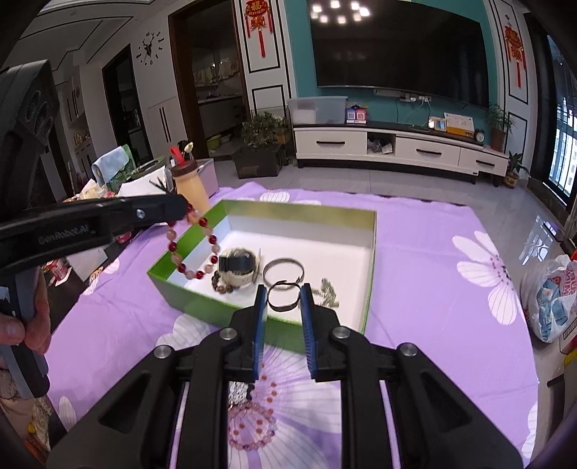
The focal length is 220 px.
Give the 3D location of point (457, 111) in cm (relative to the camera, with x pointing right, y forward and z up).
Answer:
(159.2, 133.7, 114.3)

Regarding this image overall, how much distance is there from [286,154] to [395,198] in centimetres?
167.2

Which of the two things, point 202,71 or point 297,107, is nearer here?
point 297,107

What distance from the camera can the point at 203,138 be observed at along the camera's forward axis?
261.4 centimetres

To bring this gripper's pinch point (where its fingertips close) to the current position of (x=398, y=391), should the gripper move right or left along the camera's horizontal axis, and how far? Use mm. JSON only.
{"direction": "right", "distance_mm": 36}

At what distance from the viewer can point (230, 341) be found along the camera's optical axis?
0.073 metres

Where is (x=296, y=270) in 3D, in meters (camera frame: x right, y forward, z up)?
(0.017, 0.337, -0.054)

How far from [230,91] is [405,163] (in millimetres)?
3416

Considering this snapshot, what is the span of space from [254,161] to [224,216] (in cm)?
151.8

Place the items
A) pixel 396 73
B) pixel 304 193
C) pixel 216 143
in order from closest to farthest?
1. pixel 304 193
2. pixel 396 73
3. pixel 216 143

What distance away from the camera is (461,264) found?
0.943 feet

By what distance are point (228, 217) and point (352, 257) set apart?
245 millimetres

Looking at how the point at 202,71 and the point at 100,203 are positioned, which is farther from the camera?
the point at 202,71

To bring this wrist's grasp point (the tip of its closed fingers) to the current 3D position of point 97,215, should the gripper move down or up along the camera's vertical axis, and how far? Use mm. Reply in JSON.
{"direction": "up", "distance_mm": 45}

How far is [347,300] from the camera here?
27.8 cm

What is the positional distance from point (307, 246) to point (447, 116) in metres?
2.082

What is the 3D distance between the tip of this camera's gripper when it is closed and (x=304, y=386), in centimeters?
14.1

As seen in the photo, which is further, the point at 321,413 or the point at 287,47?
the point at 287,47

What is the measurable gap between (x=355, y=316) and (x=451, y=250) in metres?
0.235

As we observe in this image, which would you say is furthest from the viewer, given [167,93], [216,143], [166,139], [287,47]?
[216,143]

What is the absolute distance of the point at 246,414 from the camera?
0.171m

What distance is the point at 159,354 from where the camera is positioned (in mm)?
62

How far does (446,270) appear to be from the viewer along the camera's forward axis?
286mm

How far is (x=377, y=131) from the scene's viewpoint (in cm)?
151.4

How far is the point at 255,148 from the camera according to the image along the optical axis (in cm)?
188.1

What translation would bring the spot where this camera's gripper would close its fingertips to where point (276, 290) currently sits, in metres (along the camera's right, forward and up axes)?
(-0.013, 0.178, -0.042)

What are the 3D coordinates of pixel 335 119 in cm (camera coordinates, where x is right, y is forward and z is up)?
(40.9, 160.4, 94.0)
